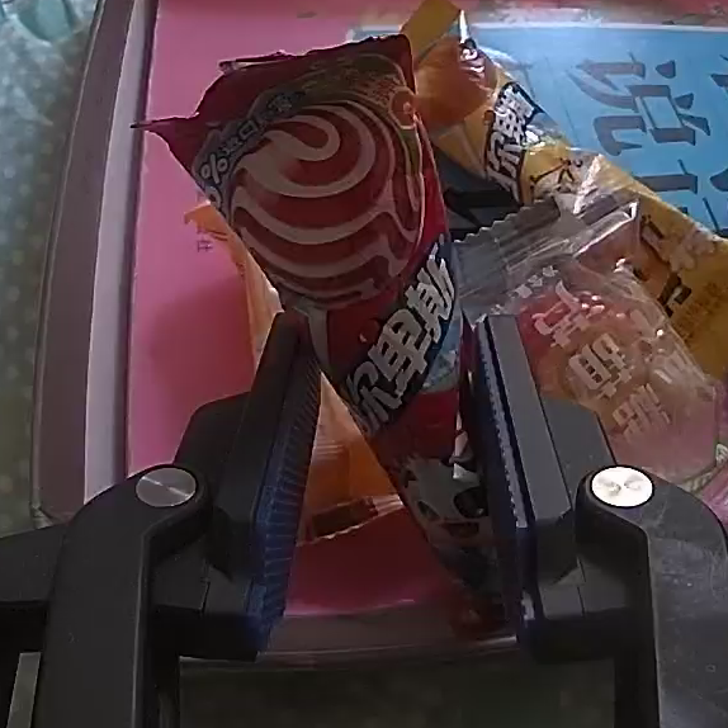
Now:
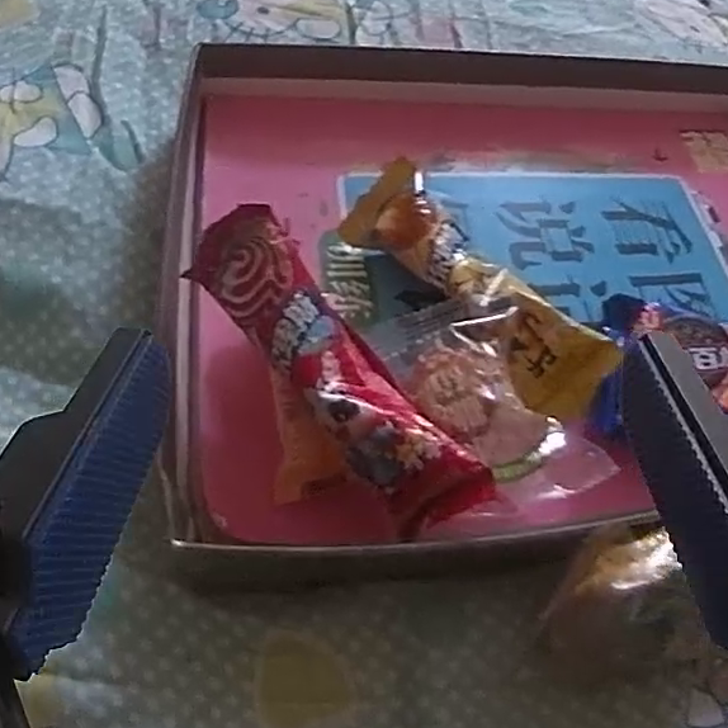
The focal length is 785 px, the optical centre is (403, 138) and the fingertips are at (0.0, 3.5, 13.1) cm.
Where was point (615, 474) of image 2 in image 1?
out of view
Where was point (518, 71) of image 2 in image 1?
out of view
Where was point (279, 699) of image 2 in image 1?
out of view
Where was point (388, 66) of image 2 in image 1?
out of view
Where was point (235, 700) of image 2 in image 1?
out of view
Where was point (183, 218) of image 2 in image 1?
[116, 96]
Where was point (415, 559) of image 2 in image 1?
[480, 640]
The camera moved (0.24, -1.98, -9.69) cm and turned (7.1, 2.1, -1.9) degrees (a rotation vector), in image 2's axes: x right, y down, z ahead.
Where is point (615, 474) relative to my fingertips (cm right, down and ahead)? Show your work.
Match in image 1: out of view, so can't triangulate
Estimated depth ~ 23.2 cm
Right of the camera ~ 6.9 cm
Down from the camera ~ 10.9 cm
Offset = (right, down, depth) - fingertips = (6.9, 10.9, 23.2) - (0.0, 3.5, 13.1) = (6.9, 7.4, 10.1) cm
Would closing now pinch that exact spot? no
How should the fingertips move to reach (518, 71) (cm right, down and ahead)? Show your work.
Match in image 1: out of view, so can't triangulate
Estimated depth ~ 37.3 cm
Right of the camera = (x - centre x) * depth / focal length = (518 - 403) * 37.3 / 785 = 5.5 cm
Down from the camera = (y - centre y) * depth / focal length = (71 - 138) * 37.3 / 785 = -3.2 cm
Offset = (right, down, depth) - fingertips = (5.5, -3.2, 37.3) - (0.0, 3.5, 13.1) = (5.5, -6.7, 24.2) cm
Would closing now pinch that exact spot? no
